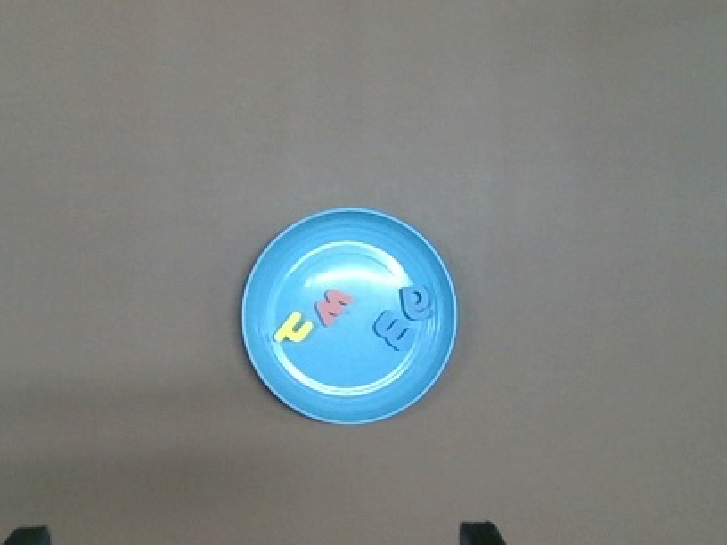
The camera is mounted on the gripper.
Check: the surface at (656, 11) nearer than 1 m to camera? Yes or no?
yes
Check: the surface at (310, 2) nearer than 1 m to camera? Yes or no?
yes
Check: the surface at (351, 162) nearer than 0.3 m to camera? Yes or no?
no
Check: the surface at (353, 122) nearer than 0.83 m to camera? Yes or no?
yes
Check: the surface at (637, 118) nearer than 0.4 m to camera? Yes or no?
no
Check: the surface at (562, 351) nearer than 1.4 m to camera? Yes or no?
yes
